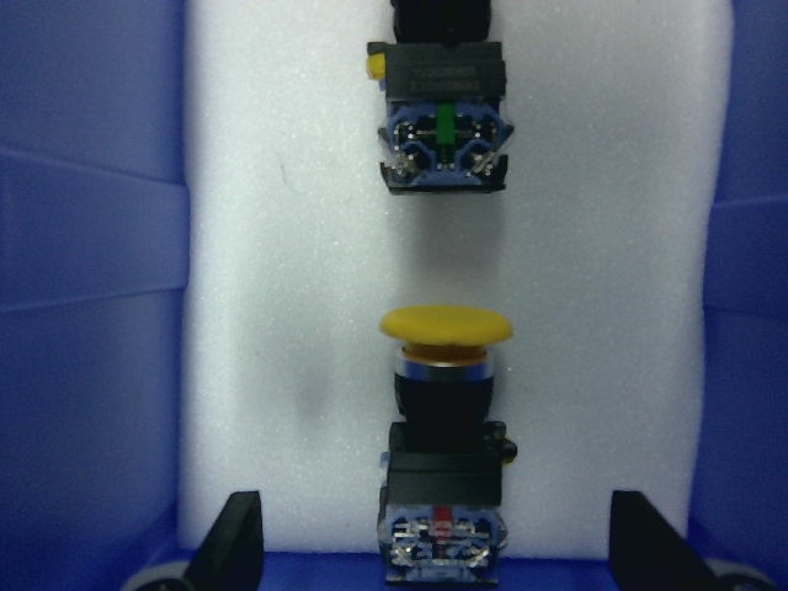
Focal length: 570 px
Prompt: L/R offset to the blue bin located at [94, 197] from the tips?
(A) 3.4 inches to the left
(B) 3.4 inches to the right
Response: (A)

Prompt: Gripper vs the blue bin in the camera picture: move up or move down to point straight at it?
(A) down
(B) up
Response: (B)

